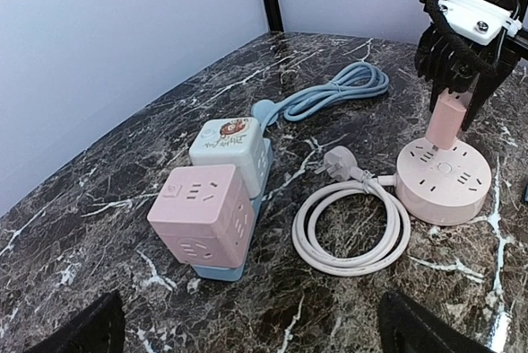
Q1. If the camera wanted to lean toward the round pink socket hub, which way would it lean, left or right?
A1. right

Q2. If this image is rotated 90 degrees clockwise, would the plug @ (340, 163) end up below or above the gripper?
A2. below

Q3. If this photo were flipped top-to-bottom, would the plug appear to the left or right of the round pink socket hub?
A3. left

